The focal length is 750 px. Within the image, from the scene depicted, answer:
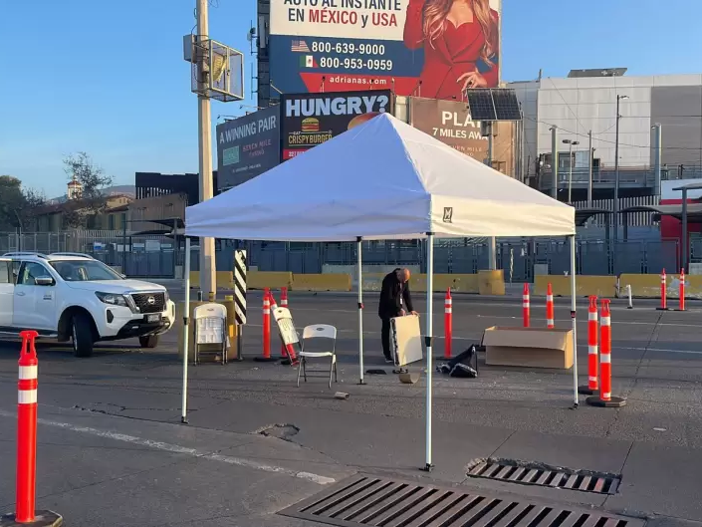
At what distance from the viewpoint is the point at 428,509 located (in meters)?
5.59

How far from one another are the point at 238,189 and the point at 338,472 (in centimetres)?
367

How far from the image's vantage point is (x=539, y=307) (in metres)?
23.5

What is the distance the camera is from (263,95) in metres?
53.5

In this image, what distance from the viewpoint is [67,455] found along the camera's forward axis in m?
6.93

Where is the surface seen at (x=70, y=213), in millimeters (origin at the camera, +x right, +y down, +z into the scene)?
(-23874, -4234, 63701)

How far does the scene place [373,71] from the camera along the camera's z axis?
49510mm

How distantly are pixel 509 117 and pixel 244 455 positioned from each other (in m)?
30.7

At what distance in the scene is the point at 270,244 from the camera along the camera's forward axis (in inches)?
1852

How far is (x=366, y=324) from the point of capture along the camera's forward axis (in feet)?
62.2

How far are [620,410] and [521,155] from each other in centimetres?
4906

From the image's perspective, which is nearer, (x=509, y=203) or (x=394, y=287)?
(x=509, y=203)

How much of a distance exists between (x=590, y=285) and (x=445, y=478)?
2292cm

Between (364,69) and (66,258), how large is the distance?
1489 inches

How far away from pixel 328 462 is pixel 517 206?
328cm

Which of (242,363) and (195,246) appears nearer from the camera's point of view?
(242,363)

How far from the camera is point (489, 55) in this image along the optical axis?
50.1 m

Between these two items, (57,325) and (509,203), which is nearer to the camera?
(509,203)

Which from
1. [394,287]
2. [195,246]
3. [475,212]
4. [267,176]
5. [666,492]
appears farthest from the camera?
[195,246]

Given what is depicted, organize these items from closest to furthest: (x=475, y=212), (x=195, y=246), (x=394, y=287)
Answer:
(x=475, y=212) < (x=394, y=287) < (x=195, y=246)

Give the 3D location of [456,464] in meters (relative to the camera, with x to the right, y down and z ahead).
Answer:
(0.94, 1.80, 6.72)

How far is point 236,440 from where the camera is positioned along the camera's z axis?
751 cm

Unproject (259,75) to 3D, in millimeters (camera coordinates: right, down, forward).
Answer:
(-6563, -13479, 53743)
